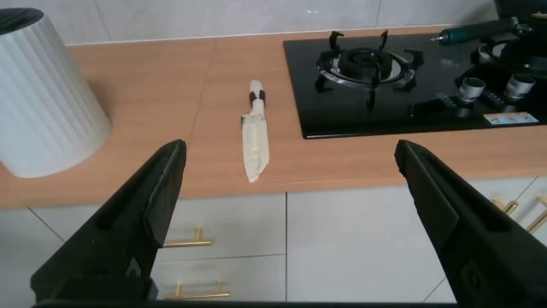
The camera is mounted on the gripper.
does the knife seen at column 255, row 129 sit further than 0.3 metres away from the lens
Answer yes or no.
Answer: Yes.
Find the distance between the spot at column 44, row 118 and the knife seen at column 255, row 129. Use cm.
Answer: Around 28.7 centimetres.
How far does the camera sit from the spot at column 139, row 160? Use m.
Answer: Around 0.390 metres.
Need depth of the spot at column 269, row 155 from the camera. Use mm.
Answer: Around 386 millimetres.
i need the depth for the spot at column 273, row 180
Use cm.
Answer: Around 36.4 centimetres.
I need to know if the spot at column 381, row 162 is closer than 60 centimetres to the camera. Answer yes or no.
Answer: Yes.
